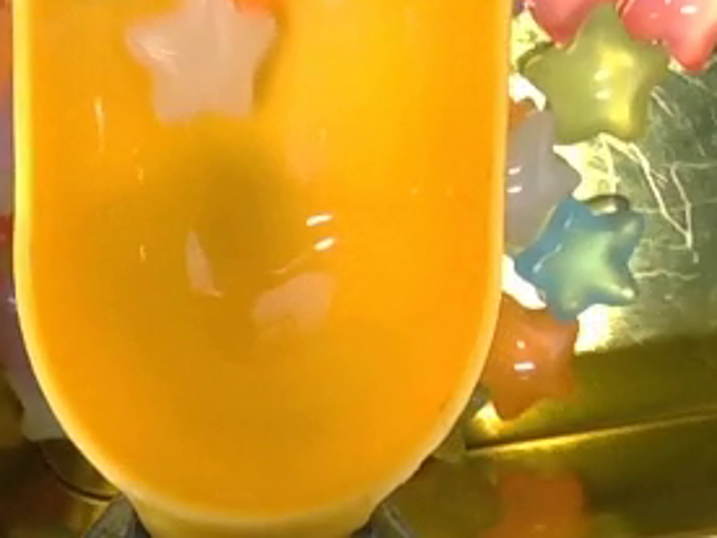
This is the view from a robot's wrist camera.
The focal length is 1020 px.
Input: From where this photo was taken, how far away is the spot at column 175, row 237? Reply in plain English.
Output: It's roughly 0.116 m from the lens.
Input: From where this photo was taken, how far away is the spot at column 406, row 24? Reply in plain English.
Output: It's roughly 0.117 m from the lens.
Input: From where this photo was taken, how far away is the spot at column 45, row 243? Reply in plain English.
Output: It's roughly 0.115 m from the lens.
